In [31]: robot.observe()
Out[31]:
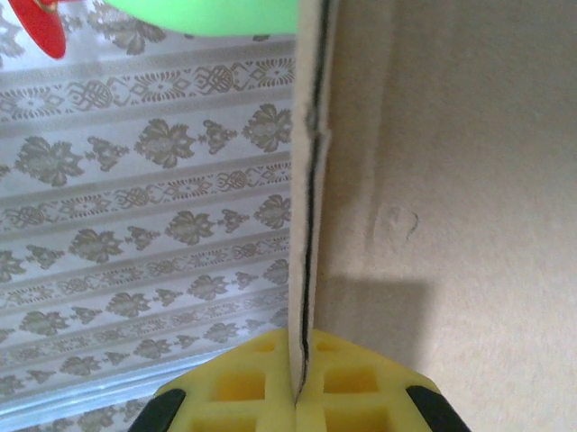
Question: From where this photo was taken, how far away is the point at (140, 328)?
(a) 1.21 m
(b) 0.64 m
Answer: b

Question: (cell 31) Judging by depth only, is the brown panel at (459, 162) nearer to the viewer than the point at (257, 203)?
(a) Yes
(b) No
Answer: a

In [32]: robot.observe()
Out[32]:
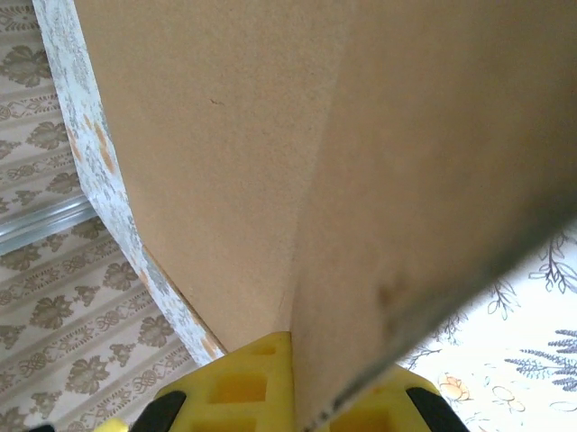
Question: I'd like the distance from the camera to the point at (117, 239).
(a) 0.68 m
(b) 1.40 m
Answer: a

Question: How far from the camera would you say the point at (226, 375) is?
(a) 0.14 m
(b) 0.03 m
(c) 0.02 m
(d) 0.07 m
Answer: d

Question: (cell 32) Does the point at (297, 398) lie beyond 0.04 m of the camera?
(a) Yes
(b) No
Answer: a

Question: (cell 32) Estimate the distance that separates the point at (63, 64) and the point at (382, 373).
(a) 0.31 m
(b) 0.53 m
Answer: b

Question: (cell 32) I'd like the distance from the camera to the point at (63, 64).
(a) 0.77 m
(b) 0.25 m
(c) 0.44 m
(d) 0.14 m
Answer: c

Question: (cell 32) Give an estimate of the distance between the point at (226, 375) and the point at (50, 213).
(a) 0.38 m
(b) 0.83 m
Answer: b

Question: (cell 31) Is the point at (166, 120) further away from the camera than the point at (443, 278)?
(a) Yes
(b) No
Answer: a

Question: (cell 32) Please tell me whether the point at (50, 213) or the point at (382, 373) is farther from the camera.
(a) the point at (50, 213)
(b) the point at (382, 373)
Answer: a

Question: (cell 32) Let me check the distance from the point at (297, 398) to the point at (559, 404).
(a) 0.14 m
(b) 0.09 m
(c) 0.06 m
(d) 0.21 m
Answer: a

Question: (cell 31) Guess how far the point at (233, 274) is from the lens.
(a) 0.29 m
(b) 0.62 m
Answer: b

